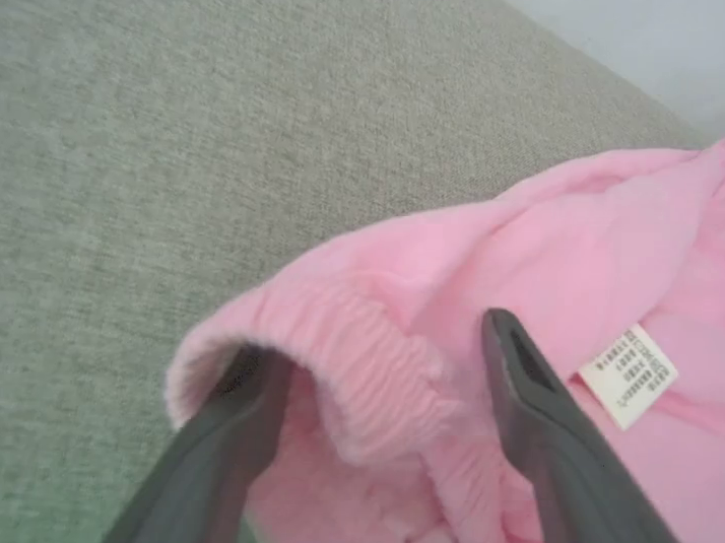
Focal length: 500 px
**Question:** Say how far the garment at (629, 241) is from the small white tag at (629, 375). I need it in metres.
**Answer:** The distance is about 0.039 m.

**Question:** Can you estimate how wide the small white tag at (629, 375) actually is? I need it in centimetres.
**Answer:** I'd put it at 1.7 cm.

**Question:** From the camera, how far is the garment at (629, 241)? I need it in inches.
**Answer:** I'd say 5.6 in.

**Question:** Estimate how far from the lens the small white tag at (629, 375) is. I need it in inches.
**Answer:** Looks like 4.9 in.

